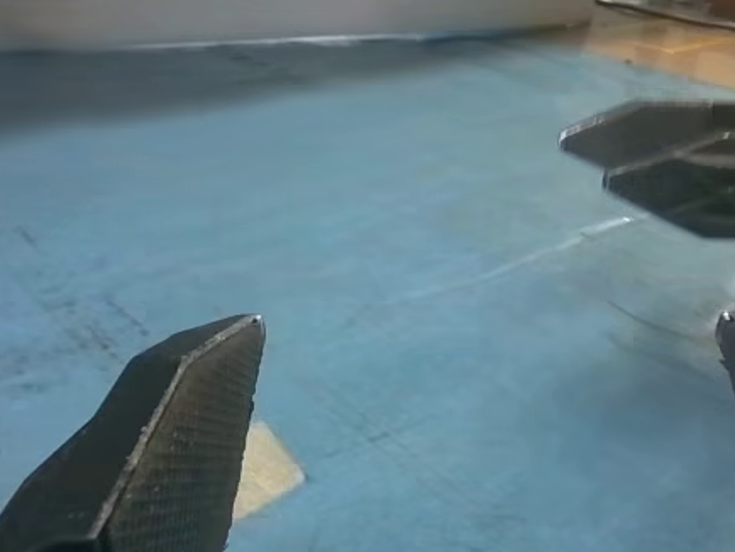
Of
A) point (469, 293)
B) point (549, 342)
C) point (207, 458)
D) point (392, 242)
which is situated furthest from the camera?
point (392, 242)

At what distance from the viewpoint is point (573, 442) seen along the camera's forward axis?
6.93 inches

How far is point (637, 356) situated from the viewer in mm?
212

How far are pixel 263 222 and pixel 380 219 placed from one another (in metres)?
0.050

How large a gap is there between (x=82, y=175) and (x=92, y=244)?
0.076 meters

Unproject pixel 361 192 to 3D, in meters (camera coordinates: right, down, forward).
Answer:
(-0.002, -0.040, 0.320)

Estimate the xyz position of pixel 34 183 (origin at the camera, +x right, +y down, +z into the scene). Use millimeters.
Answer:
(-152, -42, 315)

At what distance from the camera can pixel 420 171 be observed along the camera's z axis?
350mm

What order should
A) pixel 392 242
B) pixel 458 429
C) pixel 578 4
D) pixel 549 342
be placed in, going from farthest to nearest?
1. pixel 578 4
2. pixel 392 242
3. pixel 549 342
4. pixel 458 429

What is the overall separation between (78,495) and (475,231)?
240 millimetres

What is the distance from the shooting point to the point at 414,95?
48.5cm

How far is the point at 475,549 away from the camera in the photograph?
0.478ft

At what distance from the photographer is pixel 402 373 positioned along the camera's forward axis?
7.89 inches

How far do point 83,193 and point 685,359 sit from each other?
259 mm

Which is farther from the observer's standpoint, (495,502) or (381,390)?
(381,390)

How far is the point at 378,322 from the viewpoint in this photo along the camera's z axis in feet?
0.734

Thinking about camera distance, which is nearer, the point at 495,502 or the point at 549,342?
the point at 495,502

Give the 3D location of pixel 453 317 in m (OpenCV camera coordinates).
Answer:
(0.030, 0.014, 0.228)

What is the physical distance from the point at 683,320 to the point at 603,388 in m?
0.058

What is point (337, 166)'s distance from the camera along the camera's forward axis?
0.348 metres

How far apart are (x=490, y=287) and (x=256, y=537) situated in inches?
5.25

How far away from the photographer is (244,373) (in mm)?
92

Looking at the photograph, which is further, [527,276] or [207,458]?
[527,276]
